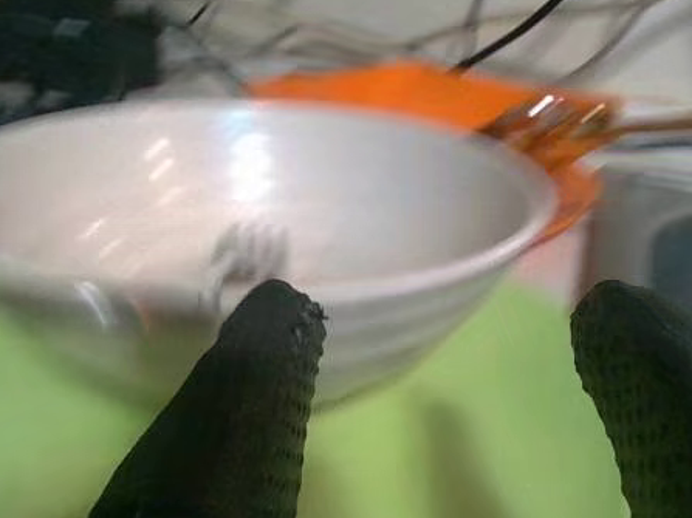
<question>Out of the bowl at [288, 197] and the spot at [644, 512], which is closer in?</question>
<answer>It looks like the spot at [644, 512] is nearer.</answer>
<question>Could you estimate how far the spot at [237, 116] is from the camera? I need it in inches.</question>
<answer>8.7 inches, roughly.</answer>
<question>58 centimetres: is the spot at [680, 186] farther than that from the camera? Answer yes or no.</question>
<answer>no</answer>
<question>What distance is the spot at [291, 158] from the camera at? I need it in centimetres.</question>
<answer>22.6 centimetres or so.</answer>
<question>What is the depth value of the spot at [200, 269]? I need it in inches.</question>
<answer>The spot at [200, 269] sits about 8.1 inches away.</answer>
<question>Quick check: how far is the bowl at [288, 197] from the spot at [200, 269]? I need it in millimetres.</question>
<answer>My estimate is 42 millimetres.</answer>
